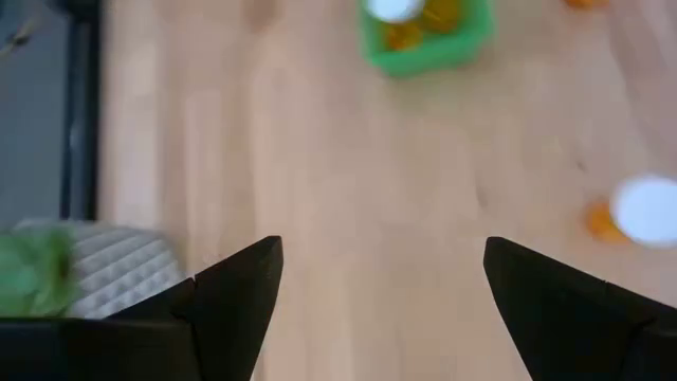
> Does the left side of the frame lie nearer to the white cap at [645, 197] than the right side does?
no
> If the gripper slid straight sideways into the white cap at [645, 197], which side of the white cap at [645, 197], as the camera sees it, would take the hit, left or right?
left
